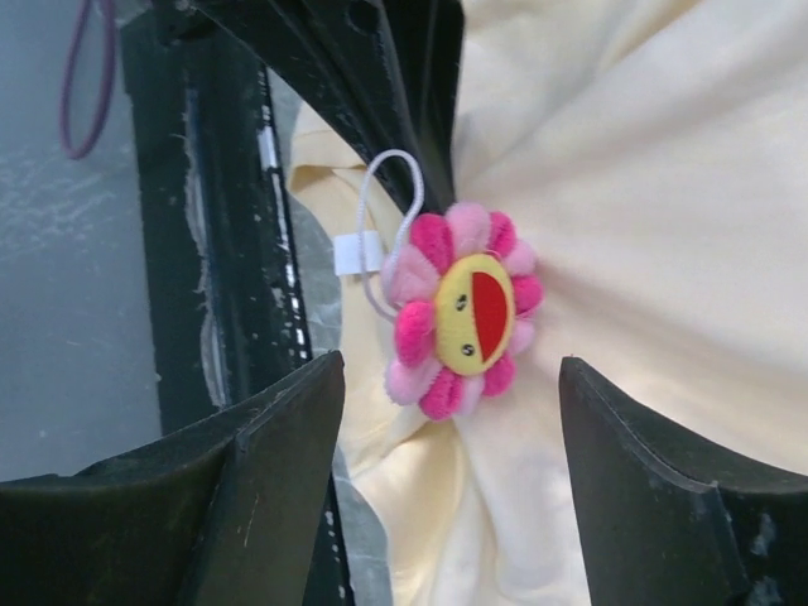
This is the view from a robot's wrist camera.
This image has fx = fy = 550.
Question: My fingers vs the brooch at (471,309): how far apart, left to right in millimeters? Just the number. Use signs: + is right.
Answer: 6

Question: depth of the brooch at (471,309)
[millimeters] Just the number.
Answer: 173

